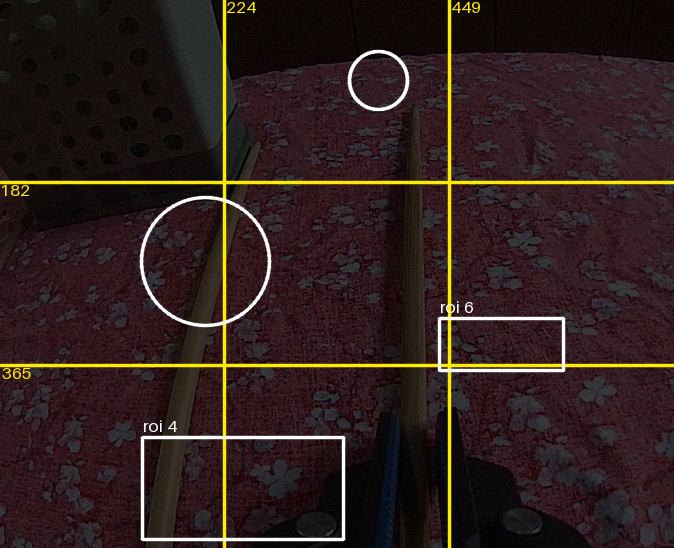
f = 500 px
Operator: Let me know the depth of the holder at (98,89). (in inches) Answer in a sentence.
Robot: The depth at the holder at (98,89) is 7.3 inches.
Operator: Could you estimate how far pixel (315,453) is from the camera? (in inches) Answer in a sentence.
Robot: From the lens, pixel (315,453) is about 5.1 inches away.
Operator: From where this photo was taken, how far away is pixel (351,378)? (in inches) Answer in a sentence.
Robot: The estimated depth of pixel (351,378) from the camera is 5.7 inches.
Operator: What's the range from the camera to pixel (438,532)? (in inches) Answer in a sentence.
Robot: Pixel (438,532) has a depth from the camera of 4.3 inches.
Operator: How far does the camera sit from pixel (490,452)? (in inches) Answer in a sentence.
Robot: In this image, the depth of pixel (490,452) is roughly 4.7 inches.
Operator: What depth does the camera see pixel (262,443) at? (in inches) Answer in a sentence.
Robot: Pixel (262,443) lies at roughly 5.3 inches from the camera.
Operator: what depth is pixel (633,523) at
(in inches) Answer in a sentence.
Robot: In camera coordinates, pixel (633,523) has a depth of 3.8 inches.
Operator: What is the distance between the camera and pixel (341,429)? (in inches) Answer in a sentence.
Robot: The distance between the lens and pixel (341,429) is 5.3 inches.
